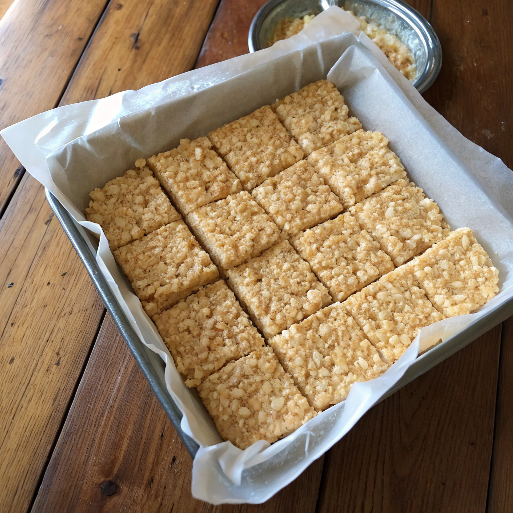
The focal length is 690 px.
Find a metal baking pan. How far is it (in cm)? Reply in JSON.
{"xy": [121, 320], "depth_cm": 43.4}
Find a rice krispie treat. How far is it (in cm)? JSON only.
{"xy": [254, 400], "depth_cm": 43.9}
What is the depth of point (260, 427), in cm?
43.2
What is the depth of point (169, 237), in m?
0.492
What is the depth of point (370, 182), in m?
0.512
